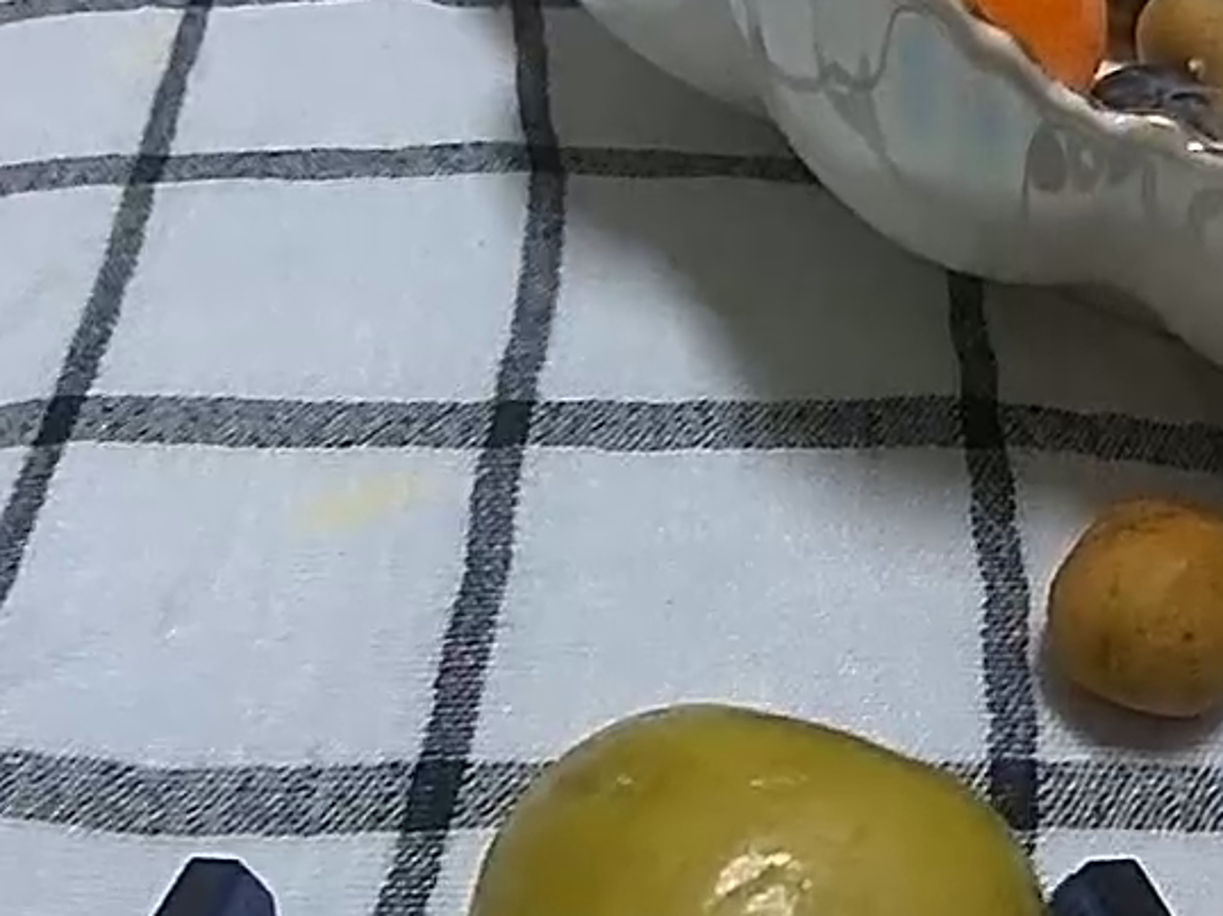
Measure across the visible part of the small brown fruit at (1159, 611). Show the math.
True size ≈ 2.4 cm
Edge pixels: (1140, 716), (1181, 499)
Size in pixels = √((1181 - 1140)² + (716 - 499)²) = 221 px
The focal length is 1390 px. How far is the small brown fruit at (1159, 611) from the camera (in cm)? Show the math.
Depth = focal length × true size / size in pixels = 1390 × 2.4 / 221 = 15.1 cm
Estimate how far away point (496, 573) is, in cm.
16.2
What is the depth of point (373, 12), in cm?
23.2
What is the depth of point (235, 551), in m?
0.162
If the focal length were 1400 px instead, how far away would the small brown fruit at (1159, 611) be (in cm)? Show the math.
Depth = focal length × true size / size in pixels = 1400 × 2.4 / 221 = 15.2 cm
